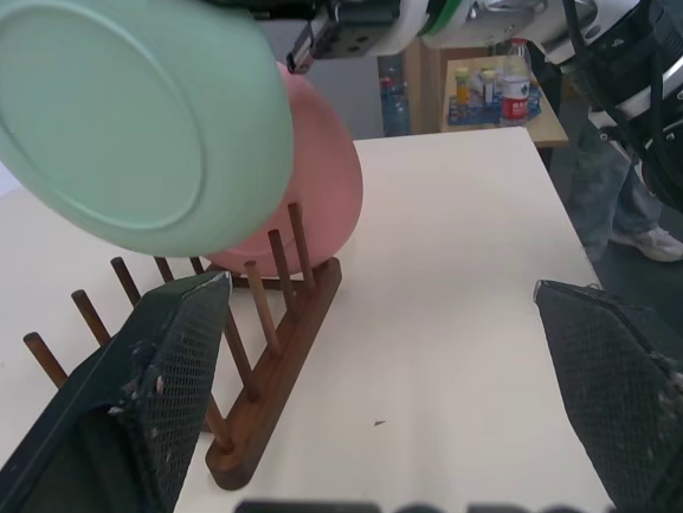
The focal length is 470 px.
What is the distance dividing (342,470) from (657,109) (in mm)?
284

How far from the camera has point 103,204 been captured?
0.219m

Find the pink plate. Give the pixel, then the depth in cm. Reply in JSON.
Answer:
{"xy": [321, 188], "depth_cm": 31.2}

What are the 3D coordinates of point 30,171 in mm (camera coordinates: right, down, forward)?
(-143, -39, 216)

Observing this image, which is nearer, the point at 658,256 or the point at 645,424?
the point at 645,424

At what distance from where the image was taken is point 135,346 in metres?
0.068

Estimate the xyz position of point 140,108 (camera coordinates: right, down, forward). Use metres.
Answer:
(-0.079, -0.058, 0.185)

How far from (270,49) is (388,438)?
0.217 metres

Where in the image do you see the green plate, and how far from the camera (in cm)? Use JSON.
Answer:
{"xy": [131, 111], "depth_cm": 18.7}

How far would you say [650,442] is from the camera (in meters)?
0.065

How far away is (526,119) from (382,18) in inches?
38.88

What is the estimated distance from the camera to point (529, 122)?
42.70 inches

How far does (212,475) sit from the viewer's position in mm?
255

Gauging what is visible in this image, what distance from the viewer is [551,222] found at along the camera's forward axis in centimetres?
43.4

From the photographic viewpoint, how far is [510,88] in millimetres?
1041

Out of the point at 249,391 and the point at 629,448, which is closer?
the point at 629,448

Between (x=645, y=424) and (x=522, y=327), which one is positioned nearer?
(x=645, y=424)

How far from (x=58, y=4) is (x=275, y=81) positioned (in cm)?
8.1

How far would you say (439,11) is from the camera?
0.720ft
